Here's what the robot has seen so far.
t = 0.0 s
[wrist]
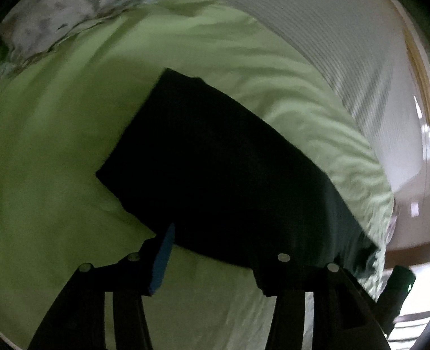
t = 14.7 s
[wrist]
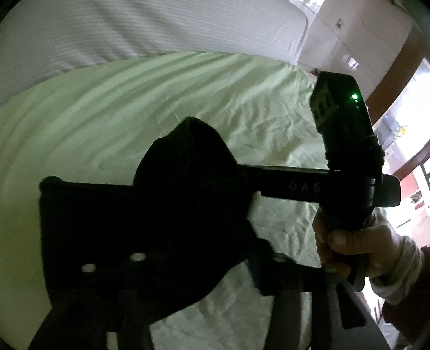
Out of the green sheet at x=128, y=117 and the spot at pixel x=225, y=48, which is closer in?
the green sheet at x=128, y=117

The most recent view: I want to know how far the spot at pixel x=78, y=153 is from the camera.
approx. 19.5cm

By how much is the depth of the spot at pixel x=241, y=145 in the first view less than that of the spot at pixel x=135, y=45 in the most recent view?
10.5cm

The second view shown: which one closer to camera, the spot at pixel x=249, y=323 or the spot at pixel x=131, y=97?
the spot at pixel x=249, y=323

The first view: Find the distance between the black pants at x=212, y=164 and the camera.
approx. 17.2cm

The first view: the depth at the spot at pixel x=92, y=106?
approx. 12.7cm

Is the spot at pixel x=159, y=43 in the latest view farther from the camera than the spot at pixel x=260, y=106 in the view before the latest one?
yes

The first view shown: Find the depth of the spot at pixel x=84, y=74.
approx. 12.4cm

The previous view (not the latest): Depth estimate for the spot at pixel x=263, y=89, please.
approx. 23.5cm

